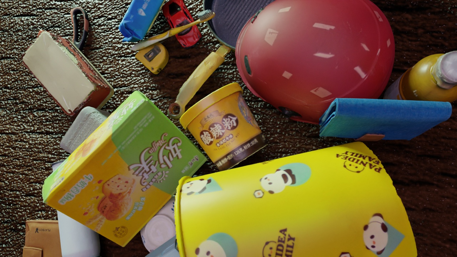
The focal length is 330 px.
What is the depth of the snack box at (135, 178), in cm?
53.5
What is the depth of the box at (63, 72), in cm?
63.9
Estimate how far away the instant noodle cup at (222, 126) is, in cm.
54.8
